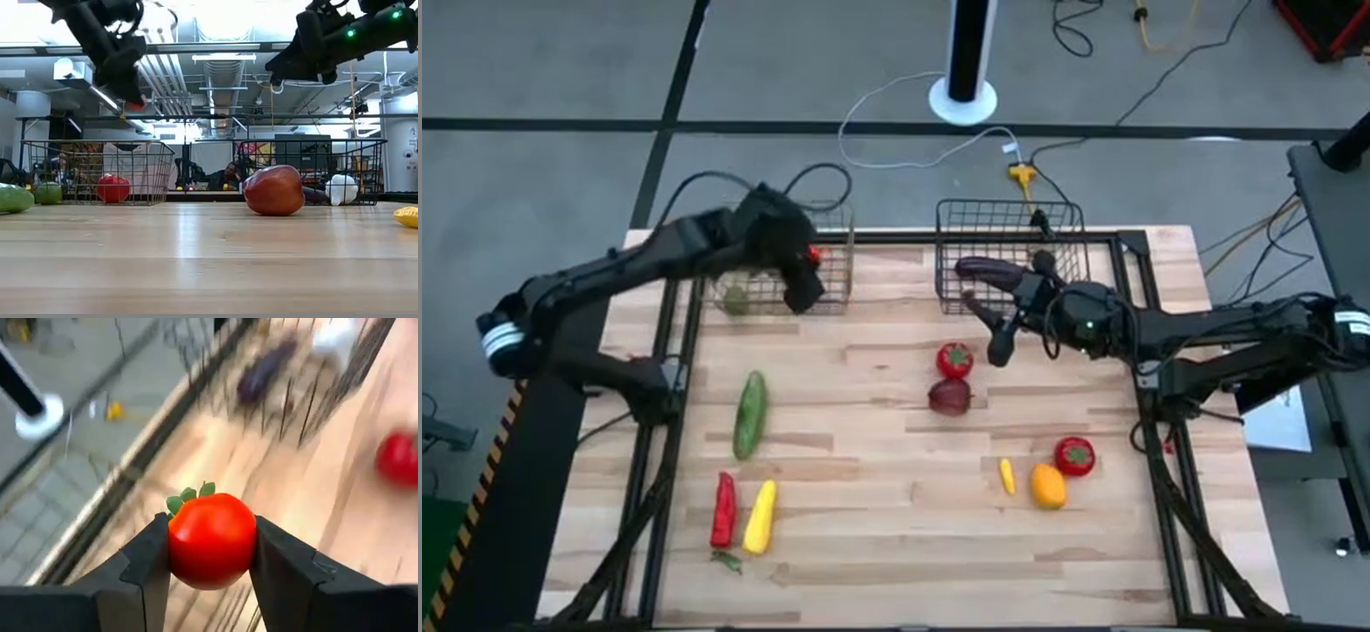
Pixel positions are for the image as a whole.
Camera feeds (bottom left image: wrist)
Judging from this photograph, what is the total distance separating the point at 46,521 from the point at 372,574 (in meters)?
1.35

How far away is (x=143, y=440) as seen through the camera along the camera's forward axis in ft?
1.24

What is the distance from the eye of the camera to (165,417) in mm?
399

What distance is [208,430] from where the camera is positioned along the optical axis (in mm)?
404

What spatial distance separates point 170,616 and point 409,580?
24.3cm

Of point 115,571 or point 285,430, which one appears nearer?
point 115,571

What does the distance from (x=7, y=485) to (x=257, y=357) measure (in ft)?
4.94

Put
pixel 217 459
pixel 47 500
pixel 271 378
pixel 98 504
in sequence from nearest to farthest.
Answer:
pixel 98 504, pixel 217 459, pixel 271 378, pixel 47 500

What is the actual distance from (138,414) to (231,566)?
161.7 centimetres

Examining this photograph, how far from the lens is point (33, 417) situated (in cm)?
153.7

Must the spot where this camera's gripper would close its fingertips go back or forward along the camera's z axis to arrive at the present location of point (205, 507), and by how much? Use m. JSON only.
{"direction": "back", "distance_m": 0.020}

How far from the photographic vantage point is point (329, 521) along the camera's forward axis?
0.33 m

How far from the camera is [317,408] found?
0.41 meters

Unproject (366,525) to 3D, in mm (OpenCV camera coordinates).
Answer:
(172, 55, 325)

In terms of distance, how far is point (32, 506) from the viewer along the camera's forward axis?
131.0 centimetres

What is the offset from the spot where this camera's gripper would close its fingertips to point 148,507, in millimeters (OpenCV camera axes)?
(-77, 20, 242)

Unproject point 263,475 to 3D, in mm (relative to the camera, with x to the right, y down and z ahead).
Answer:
(68, 1, 364)

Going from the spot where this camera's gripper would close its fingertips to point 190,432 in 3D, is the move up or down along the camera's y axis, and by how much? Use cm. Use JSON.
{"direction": "up", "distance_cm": 8.0}

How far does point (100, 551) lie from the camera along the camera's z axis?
12.82 inches

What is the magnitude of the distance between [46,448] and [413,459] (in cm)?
162.6

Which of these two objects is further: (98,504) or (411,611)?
(98,504)

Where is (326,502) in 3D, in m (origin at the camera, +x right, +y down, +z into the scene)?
(0.135, 0.032, 0.341)

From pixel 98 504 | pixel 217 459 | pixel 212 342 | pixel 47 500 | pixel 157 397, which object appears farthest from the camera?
pixel 157 397

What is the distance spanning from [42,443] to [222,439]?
1468 millimetres

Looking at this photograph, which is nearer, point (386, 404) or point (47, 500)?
point (386, 404)

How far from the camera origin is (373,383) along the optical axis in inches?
16.72

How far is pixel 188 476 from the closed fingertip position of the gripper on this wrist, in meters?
0.26
